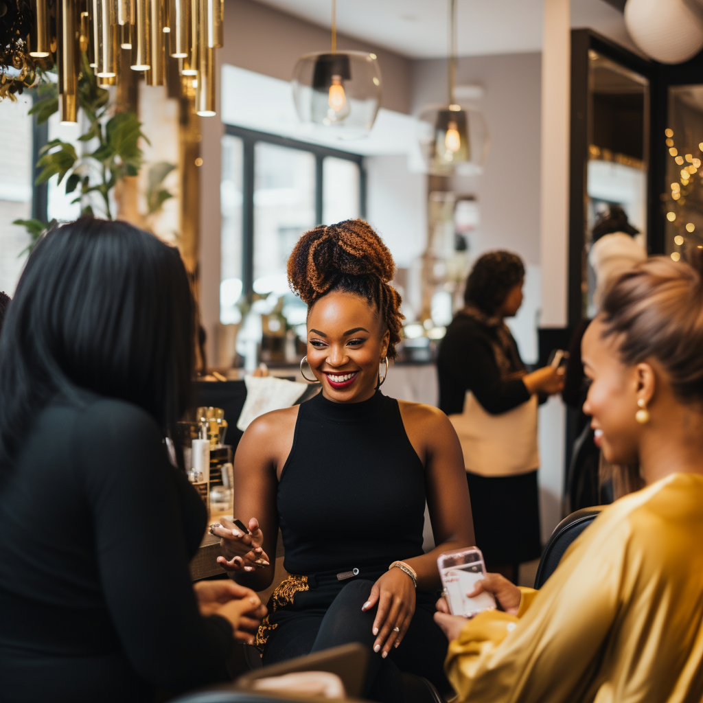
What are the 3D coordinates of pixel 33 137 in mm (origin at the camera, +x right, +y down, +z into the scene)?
(-1654, -1112, 4551)

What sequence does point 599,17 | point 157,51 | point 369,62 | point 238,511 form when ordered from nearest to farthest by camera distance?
point 238,511 < point 157,51 < point 369,62 < point 599,17

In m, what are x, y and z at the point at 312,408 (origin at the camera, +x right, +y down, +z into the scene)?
(-0.08, 0.12, 1.77)

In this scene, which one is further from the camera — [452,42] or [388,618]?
[452,42]

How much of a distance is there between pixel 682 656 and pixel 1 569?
31.7 inches

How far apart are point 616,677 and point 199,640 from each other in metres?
0.50

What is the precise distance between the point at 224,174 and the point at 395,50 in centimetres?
162

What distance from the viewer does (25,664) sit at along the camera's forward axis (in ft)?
3.24

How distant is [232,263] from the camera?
6875mm

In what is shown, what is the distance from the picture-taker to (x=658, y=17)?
4.32m

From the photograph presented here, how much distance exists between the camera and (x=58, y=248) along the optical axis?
1049mm

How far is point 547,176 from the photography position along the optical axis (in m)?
4.57

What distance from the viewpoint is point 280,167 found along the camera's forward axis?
288 inches

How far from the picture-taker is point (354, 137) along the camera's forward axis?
353cm

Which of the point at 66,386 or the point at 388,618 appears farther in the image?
the point at 388,618

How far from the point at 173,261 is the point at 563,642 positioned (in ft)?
2.19

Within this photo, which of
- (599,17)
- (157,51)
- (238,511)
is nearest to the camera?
(238,511)

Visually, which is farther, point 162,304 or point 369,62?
point 369,62

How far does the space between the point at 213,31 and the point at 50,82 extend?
0.64 m

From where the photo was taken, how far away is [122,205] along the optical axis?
4.13 meters

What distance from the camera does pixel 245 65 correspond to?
5344 millimetres

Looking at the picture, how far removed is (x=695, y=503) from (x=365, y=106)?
2.63m

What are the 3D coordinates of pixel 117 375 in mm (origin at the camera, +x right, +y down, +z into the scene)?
(-279, 29, 1042)
